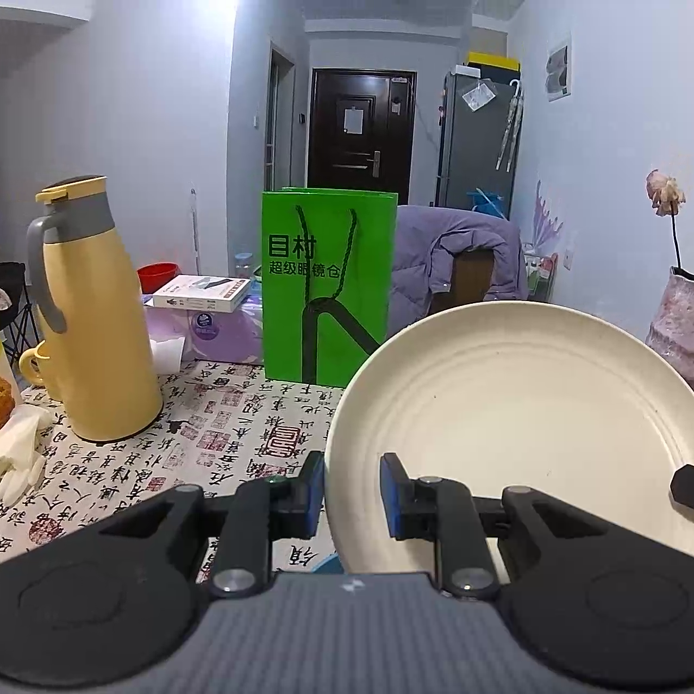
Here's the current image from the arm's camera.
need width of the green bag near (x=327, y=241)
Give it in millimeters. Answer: 174 mm
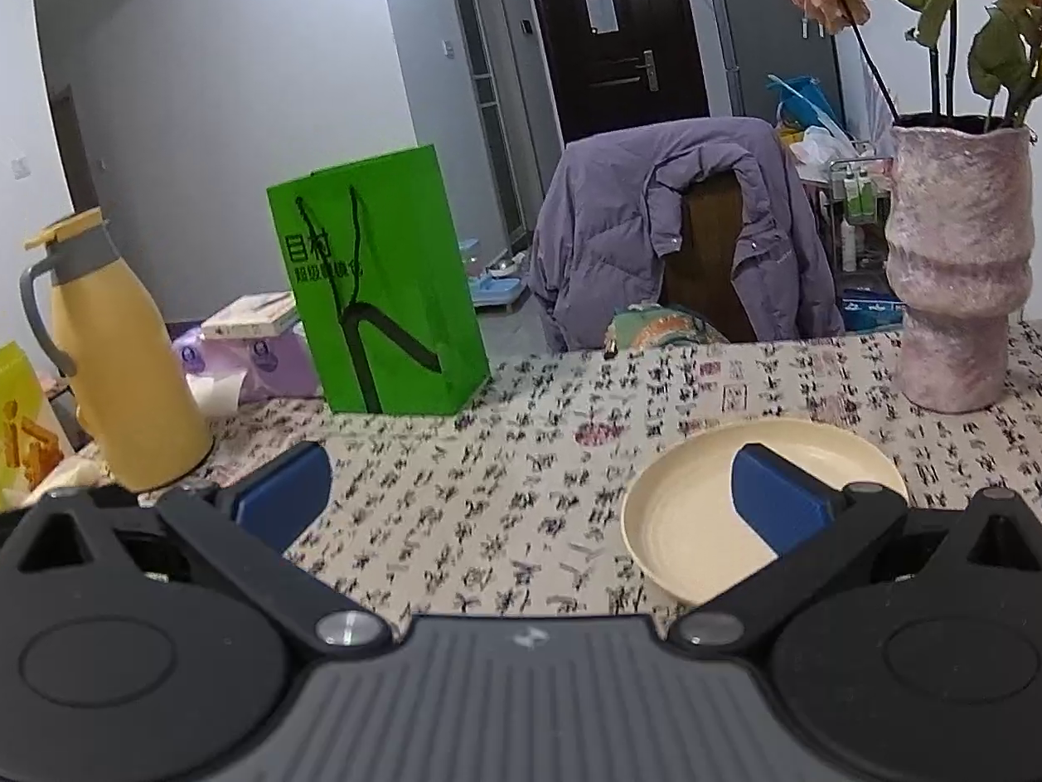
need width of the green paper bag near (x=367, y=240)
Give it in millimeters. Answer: 198 mm
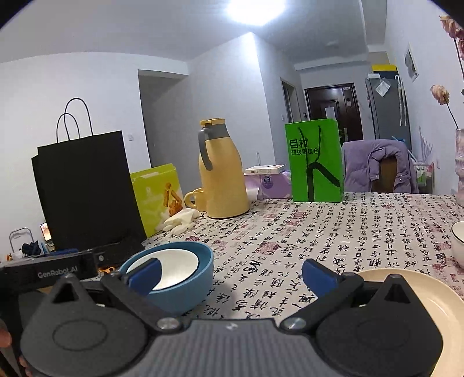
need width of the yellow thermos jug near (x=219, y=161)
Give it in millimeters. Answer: 135 mm
